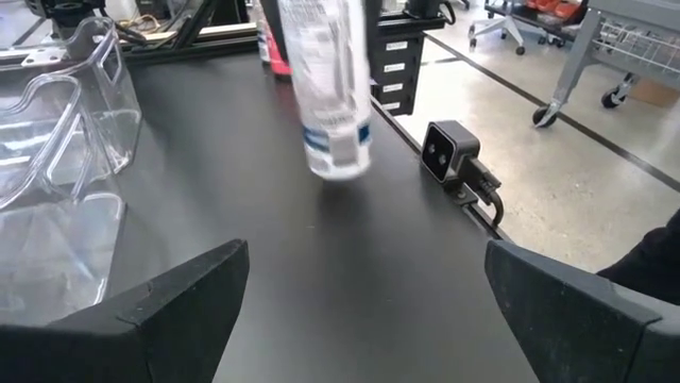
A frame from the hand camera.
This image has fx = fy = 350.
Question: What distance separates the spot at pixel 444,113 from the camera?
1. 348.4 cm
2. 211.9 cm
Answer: 2

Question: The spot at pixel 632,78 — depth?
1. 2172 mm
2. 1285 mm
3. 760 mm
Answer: 1

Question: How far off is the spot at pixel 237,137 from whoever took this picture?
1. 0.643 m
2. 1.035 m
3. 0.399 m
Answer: 3

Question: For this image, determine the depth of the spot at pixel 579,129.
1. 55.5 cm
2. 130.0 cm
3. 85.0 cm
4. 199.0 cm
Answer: 4

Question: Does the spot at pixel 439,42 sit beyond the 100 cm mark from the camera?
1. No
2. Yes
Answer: 2

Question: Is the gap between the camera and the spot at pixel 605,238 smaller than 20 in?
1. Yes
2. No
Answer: 2

